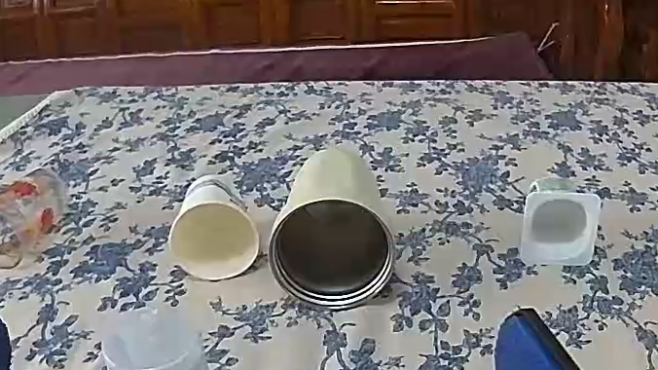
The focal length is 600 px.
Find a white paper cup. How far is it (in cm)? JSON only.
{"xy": [215, 239], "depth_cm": 48.0}
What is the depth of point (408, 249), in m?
0.490
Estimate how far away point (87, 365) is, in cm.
40.4
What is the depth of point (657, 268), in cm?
40.7
